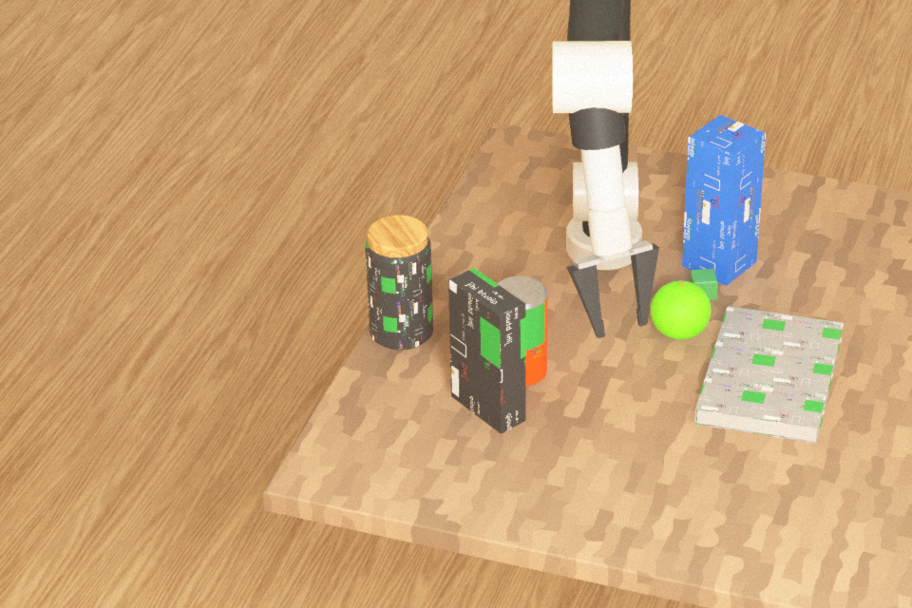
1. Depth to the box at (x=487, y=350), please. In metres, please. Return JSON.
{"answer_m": 2.62}
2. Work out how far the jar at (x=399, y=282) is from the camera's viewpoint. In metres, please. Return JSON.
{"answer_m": 2.74}
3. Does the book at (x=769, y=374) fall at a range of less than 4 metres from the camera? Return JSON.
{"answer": true}
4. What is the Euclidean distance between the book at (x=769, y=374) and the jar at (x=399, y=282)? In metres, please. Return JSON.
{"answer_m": 0.45}
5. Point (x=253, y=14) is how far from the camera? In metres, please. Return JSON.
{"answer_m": 5.14}
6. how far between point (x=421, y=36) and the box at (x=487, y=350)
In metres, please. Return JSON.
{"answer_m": 2.51}
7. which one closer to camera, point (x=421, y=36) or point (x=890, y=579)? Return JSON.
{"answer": "point (x=890, y=579)"}
